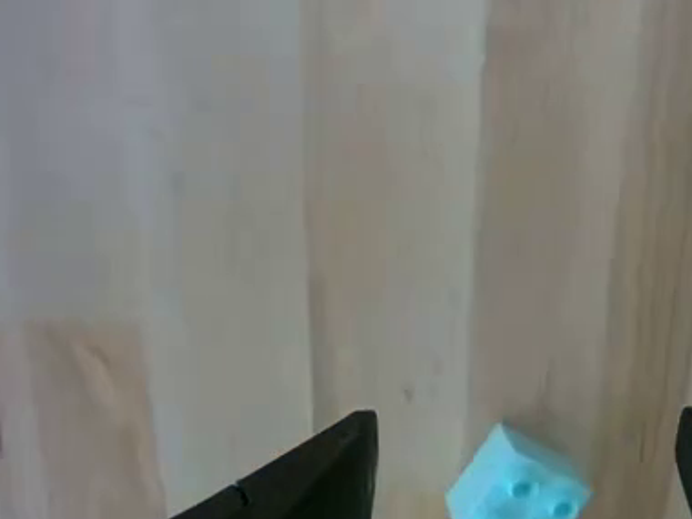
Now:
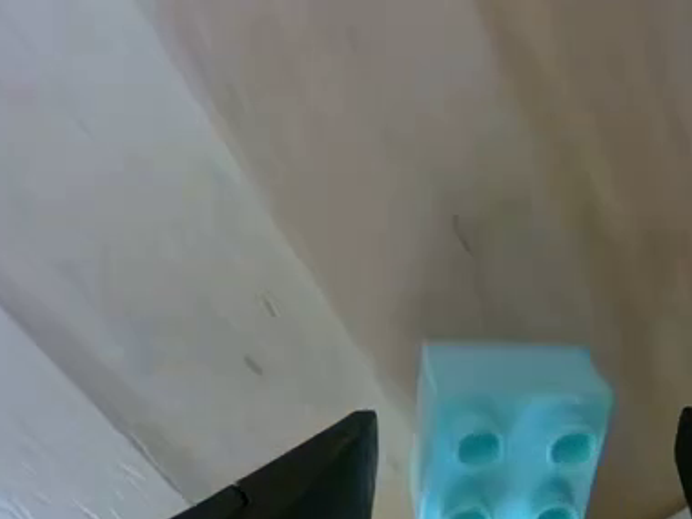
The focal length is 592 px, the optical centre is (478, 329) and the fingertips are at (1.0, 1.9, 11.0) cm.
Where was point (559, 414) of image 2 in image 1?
[571, 487]
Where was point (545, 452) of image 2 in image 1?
[550, 507]
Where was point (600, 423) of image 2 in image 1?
[588, 500]
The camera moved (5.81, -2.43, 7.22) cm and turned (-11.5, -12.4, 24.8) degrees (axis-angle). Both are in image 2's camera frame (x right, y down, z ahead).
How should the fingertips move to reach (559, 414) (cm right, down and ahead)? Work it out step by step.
Match in image 1: (571, 487)
Lens distortion: small
Without the rotation = (571, 487) rotated by (11.5, 12.4, -24.8) degrees = (737, 291)
Shift in x = 737 - 559 = 178 px
Pixels from centre = 737 - 478 = 259 px
Depth = (focal length · move right - pixels from centre · move ahead) / shift = (592 · 5.81 - 259 · 7.22) / 178 = (3439.52 - 1869.98) / 178 = 1569.54 / 178 = 8.8 cm
Right of the camera = (x - centre x) · depth / focal length = (559 - 478) · 8.8 / 592 = 1.2 cm
Down from the camera = (y - centre y) · depth / focal length = (414 - 329) · 8.8 / 592 = 1.3 cm
Offset = (right, down, depth) - fingertips = (1.2, 1.3, 8.8) - (1.0, 1.9, 11.0) = (0.2, -0.6, -2.2) cm
If I closed now, would that point be between the fingertips? maybe
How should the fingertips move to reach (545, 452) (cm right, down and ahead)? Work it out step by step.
Match in image 1: (550, 507)
Lens distortion: small
Without the rotation = (550, 507) rotated by (11.5, 12.4, -24.8) degrees = (723, 318)
Shift in x = 723 - 545 = 178 px
Pixels from centre = 723 - 478 = 245 px
Depth = (focal length · move right - pixels from centre · move ahead) / shift = (592 · 5.81 - 245 · 7.22) / 178 = (3439.52 - 1768.9) / 178 = 1670.62 / 178 = 9.4 cm
Right of the camera = (x - centre x) · depth / focal length = (545 - 478) · 9.4 / 592 = 1.1 cm
Down from the camera = (y - centre y) · depth / focal length = (452 - 329) · 9.4 / 592 = 2.0 cm
Offset = (right, down, depth) - fingertips = (1.1, 2.0, 9.4) - (1.0, 1.9, 11.0) = (0.1, 0.1, -1.6) cm
If I closed now, would that point be between the fingertips? yes
